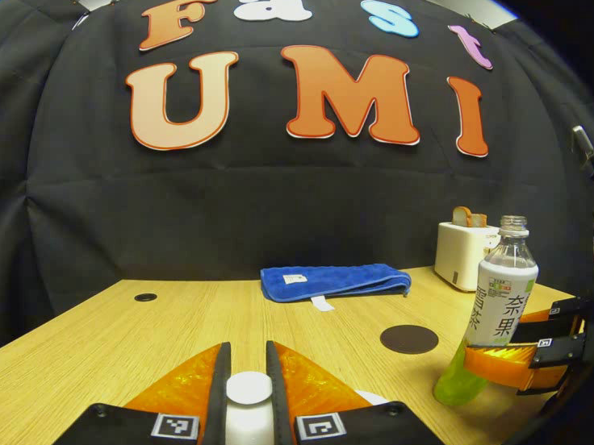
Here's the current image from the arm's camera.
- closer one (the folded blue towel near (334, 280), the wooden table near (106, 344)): The wooden table.
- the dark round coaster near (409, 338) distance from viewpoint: 13.7 in.
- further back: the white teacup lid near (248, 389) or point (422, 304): Point (422, 304).
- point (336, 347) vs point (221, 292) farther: Point (221, 292).
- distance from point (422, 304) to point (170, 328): 19.6 in.
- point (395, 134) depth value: 23.1 in.
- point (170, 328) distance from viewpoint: 14.9 in.
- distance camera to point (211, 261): 24.8 in.
